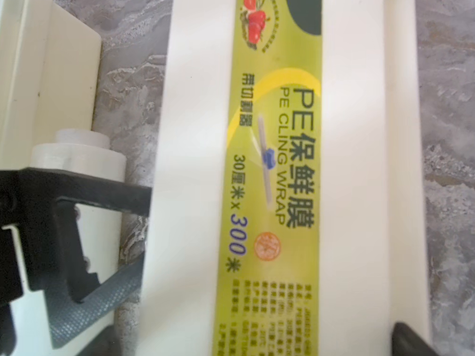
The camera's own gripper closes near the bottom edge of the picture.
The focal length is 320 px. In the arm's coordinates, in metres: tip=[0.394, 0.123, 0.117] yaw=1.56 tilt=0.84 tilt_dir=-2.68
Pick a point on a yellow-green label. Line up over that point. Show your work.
Yellow-green label: pixel (267, 288)
Where the gripper would land: (259, 343)
Error right in the image ≈ 0.004 m
Error up in the image ≈ 0.015 m
Image right, in the arm's axes = (cos(yaw), sin(yaw)) = (cos(1.56), sin(1.56)) = (0.011, 1.000)
Image up, in the arm's axes = (-sin(yaw), cos(yaw)) = (-1.000, 0.011)
Move = error right × image right + error up × image up = 0.004 × (0.011, 1.000) + 0.015 × (-1.000, 0.011) = (-0.015, 0.004) m
Goal = tip + move = (0.394, 0.123) + (-0.015, 0.004) = (0.379, 0.127) m
Distance to move = √((-0.015)² + 0.004²) = 0.016 m
Lined up to begin with (within 0.02 m)? 0.016 < 0.02, so yes
